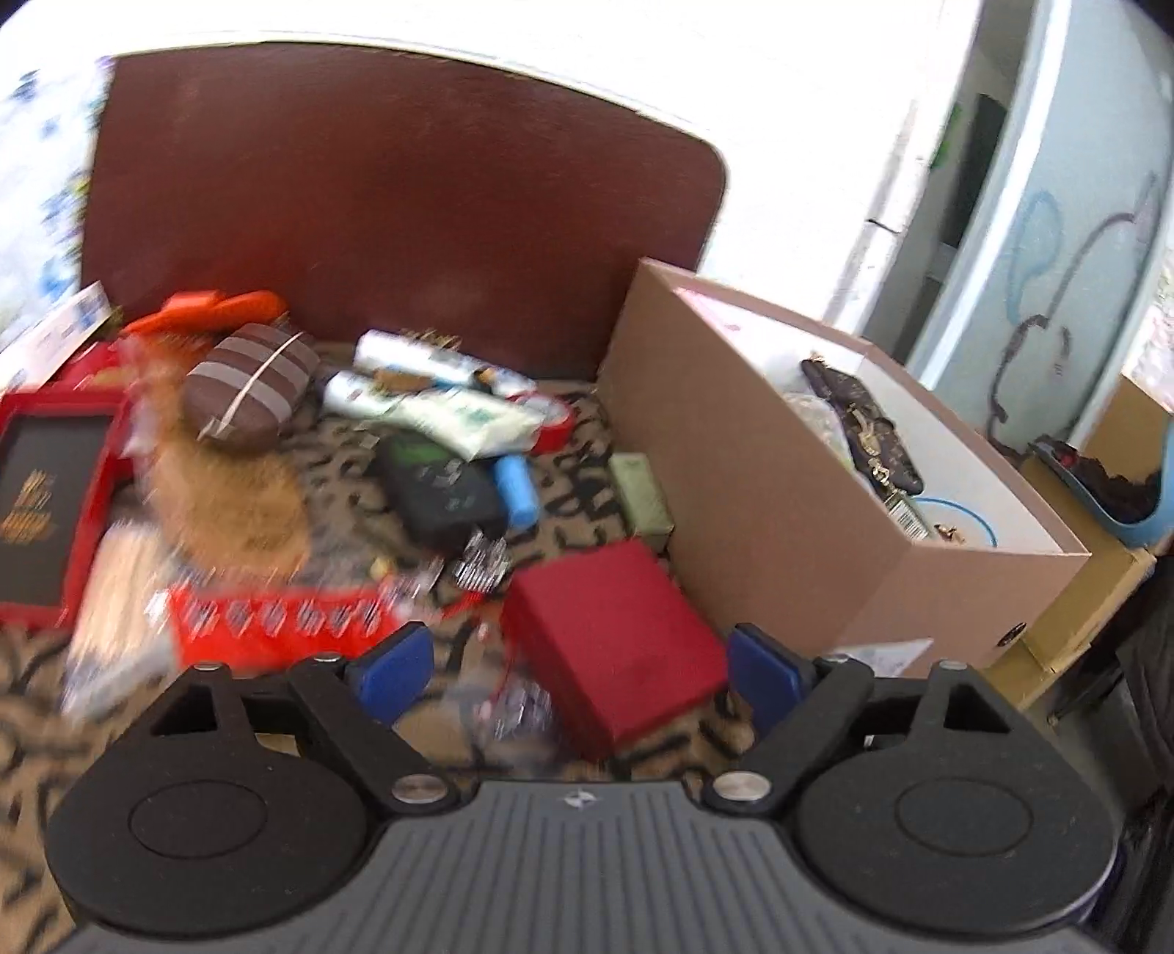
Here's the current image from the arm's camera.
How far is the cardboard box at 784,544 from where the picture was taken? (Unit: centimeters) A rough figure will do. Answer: The cardboard box at 784,544 sits about 22 centimeters away.
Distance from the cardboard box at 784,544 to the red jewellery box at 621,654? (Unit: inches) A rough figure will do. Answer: That's roughly 3 inches.
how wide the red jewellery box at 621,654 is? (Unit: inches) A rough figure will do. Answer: Somewhere near 3 inches.
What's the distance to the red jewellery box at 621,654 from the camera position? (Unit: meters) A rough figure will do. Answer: Depth: 0.21 meters.
